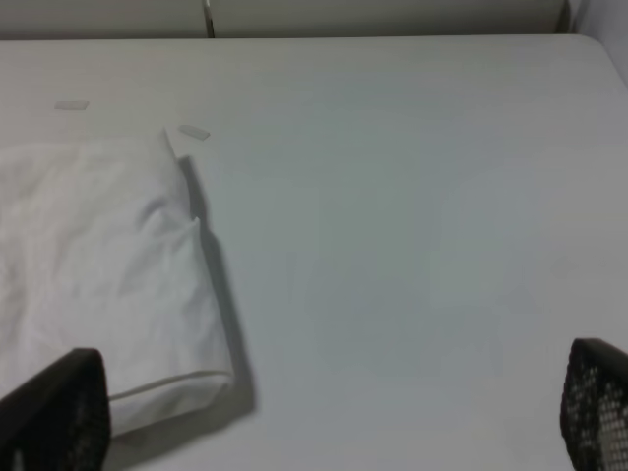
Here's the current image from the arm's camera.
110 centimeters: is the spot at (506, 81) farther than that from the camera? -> no
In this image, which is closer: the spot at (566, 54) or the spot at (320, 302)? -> Looks like the spot at (320, 302).
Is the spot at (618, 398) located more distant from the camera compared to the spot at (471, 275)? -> no
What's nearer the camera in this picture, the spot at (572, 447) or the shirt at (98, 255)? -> Going with the spot at (572, 447).
